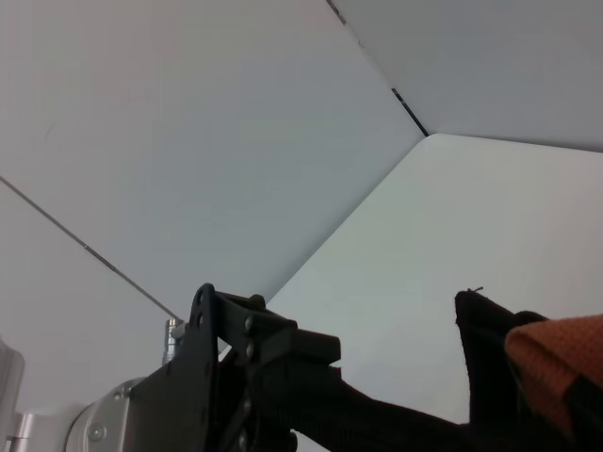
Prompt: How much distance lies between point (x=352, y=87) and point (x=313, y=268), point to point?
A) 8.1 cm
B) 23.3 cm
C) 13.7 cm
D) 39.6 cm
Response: B) 23.3 cm

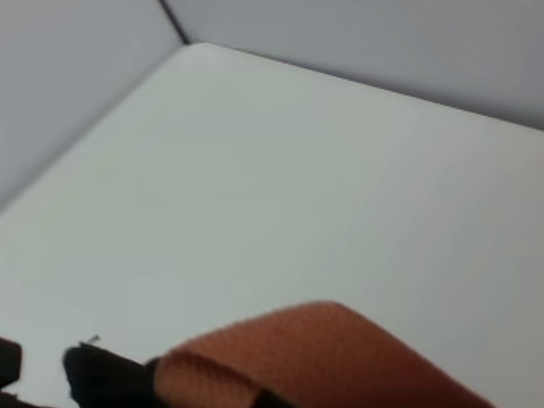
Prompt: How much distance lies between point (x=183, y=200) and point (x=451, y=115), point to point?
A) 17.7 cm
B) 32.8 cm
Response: A) 17.7 cm

